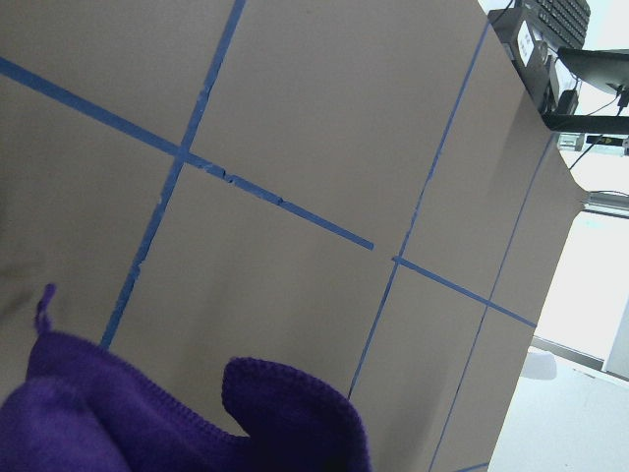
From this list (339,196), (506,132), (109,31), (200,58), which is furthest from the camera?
(506,132)

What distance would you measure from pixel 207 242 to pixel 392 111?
363 millimetres

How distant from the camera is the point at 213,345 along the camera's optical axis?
0.508 metres

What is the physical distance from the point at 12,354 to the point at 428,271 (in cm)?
65.3

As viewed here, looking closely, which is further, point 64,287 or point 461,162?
point 461,162

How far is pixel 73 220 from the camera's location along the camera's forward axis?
37.3 centimetres

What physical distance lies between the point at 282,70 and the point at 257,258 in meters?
0.215

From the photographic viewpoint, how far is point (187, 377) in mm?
487

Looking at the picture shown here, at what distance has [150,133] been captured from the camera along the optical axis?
410 mm

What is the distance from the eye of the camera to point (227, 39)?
45.3 centimetres

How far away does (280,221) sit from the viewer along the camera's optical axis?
0.553m

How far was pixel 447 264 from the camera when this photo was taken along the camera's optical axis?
0.851m

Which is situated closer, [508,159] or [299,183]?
[299,183]

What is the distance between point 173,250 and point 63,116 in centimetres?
15.3

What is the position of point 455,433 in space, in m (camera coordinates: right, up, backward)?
(0.310, -0.428, -1.007)

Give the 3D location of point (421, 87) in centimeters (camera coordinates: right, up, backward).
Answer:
(16.9, 24.2, -72.9)

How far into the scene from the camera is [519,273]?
1056 millimetres

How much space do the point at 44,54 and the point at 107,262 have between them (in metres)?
0.170

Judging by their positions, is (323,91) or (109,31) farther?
(323,91)

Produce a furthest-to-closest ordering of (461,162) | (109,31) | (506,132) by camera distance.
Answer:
(506,132)
(461,162)
(109,31)

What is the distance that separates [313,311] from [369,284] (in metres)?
0.129

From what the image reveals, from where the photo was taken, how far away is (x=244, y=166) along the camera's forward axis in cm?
49.7

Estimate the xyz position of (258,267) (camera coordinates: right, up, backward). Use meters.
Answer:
(-0.066, -0.035, -0.540)
